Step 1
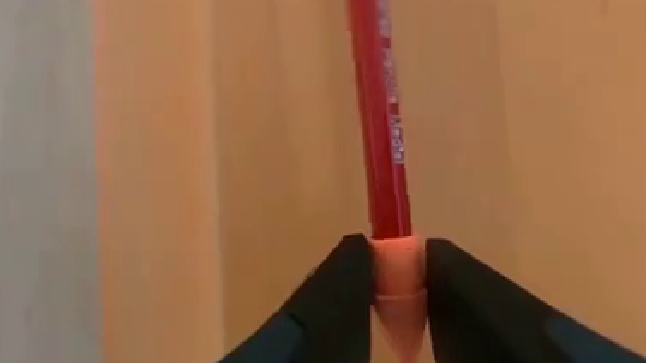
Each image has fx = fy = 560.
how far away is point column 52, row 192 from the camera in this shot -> 147 millimeters
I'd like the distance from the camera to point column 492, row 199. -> 155 millimeters
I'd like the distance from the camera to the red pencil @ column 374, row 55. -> 108 millimeters
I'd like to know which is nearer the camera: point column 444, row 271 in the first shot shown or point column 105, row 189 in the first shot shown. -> Point column 444, row 271 in the first shot shown
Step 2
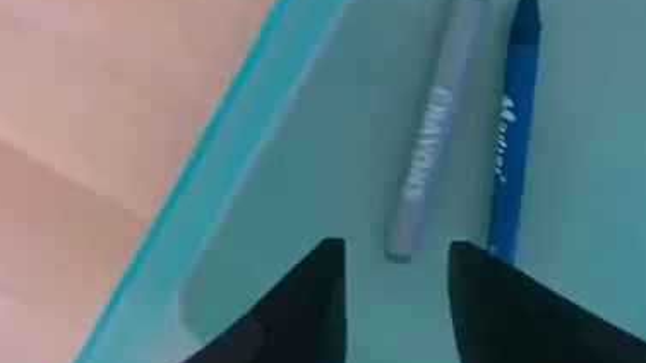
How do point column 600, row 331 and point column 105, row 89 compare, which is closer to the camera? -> Point column 600, row 331
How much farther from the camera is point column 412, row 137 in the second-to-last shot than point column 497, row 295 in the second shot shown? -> 73 millimeters
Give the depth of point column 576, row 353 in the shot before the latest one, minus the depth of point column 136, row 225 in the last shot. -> -114 millimeters
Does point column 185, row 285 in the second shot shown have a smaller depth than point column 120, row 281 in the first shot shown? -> No
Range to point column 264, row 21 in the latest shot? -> 158 millimeters
